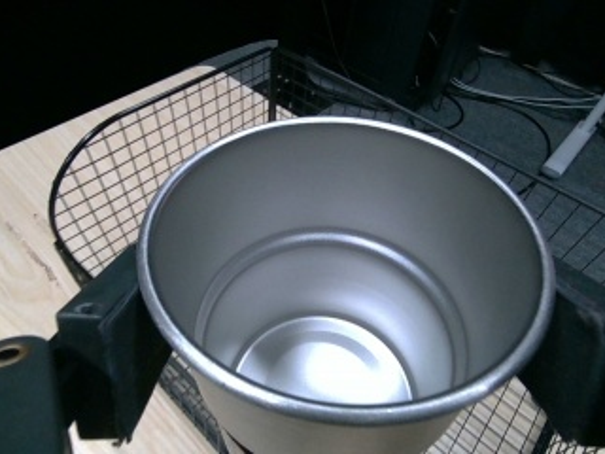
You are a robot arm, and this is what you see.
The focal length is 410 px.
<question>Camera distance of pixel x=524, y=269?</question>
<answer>78 millimetres</answer>
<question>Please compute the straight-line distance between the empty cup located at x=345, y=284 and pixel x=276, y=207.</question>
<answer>35 millimetres</answer>
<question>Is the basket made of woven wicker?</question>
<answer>No, it's wire mesh.</answer>
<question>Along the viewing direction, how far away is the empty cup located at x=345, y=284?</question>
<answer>125 millimetres</answer>
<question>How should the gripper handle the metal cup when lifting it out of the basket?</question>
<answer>Grip it firmly by opposite sides and lift it straight up so it clears the basket's rim.</answer>
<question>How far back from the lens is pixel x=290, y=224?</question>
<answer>114 millimetres</answer>
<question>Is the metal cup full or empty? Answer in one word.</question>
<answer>Empty</answer>
